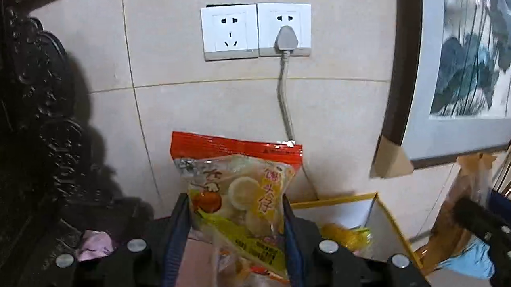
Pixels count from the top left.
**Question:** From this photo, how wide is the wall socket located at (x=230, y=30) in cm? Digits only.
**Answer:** 8.4

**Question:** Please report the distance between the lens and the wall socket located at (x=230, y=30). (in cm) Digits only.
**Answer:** 35.1

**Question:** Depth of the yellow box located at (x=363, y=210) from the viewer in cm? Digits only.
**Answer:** 43.3

